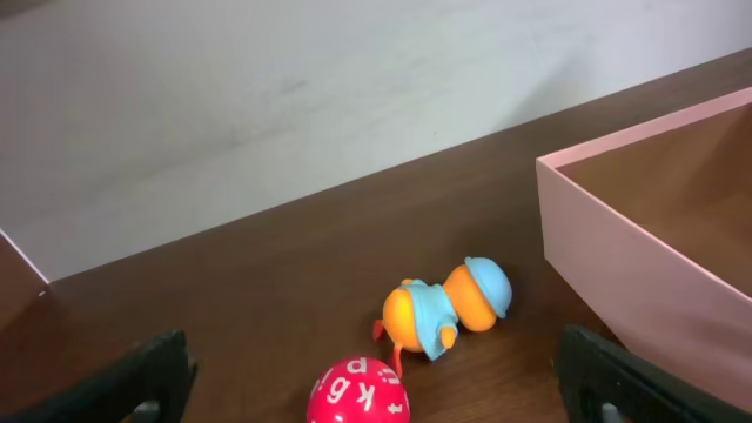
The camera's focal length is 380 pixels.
Operator: Compute the displacement from the fingertips to the red ball in the end-effector frame.
(A) 0.01 m left / 0.11 m up / 0.07 m forward
(B) 0.01 m left / 0.11 m down / 0.07 m forward
Robot: (B) 0.01 m left / 0.11 m down / 0.07 m forward
